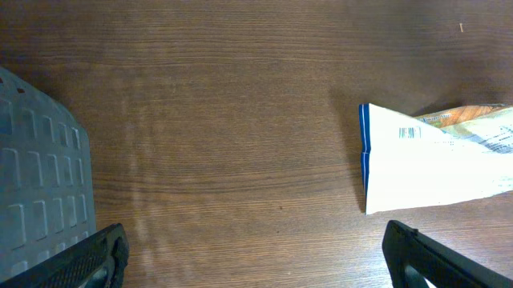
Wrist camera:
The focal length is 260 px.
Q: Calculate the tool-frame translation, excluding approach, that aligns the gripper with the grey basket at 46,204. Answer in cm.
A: left 17.4, then down 6.6
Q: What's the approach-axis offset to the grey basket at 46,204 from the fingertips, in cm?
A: 9.9
